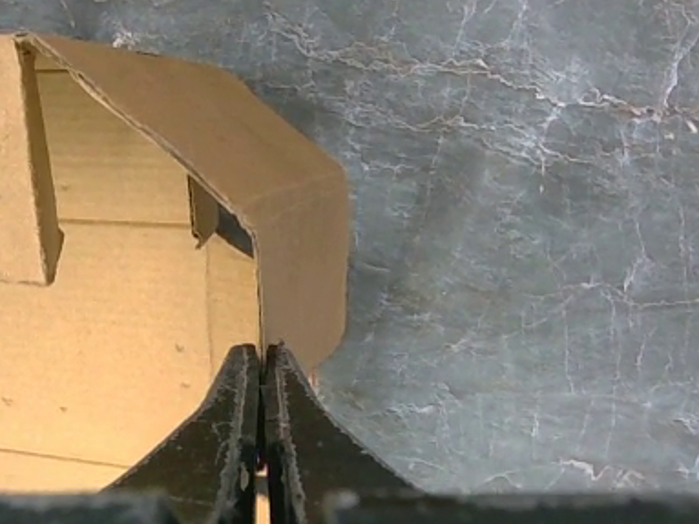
true distance pixel (6,145) to pixel (384,245) (millimetres) = 149
pixel (610,482) camera distance (millimetres) = 273
dist pixel (610,482) to pixel (61,411) (millimetres) = 203
